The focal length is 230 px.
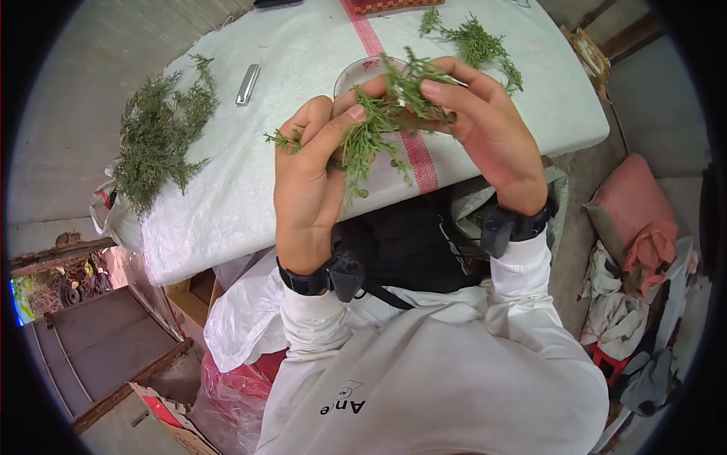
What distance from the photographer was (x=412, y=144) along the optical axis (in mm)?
302

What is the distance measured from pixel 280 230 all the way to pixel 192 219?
0.260 m

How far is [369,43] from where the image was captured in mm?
294

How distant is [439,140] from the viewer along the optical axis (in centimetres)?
29.8

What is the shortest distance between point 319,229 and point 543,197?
224mm

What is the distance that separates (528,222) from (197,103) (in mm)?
517

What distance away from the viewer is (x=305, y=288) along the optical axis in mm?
241

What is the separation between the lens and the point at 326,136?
0.530 ft

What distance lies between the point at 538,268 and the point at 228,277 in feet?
2.691

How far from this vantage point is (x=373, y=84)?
0.161 m

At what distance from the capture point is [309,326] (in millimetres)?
280

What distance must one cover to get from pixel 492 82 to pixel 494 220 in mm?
129

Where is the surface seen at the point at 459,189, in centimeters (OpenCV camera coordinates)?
(20.3, -7.1, 46.0)

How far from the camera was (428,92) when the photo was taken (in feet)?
0.496

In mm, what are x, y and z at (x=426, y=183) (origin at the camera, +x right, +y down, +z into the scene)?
(87, -54, 311)

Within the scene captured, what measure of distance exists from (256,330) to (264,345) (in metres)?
0.218

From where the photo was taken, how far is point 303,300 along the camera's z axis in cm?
25.8

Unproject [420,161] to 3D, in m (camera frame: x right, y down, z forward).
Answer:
(0.078, -0.084, 0.303)
